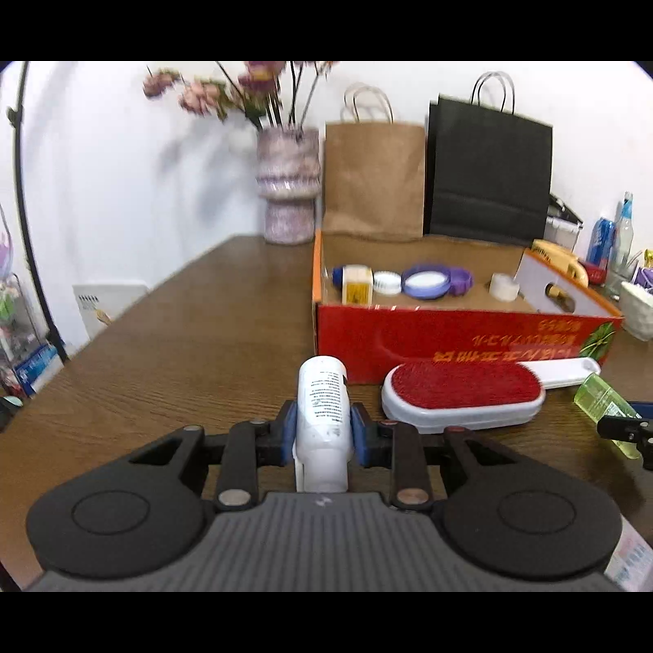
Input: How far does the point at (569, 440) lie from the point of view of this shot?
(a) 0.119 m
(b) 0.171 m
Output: (b) 0.171 m
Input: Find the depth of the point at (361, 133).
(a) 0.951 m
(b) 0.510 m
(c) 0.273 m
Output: (b) 0.510 m
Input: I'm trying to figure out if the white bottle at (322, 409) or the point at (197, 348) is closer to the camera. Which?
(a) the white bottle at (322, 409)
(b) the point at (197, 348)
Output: (a) the white bottle at (322, 409)
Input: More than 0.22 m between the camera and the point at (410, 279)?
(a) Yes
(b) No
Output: (a) Yes
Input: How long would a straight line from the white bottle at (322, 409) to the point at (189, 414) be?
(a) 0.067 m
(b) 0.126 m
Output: (b) 0.126 m
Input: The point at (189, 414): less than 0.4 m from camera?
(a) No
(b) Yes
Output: (b) Yes
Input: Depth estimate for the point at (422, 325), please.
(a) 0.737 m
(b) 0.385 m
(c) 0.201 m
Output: (c) 0.201 m
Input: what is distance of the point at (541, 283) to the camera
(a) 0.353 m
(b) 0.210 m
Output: (a) 0.353 m
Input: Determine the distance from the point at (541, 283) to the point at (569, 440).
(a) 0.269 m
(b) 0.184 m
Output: (a) 0.269 m
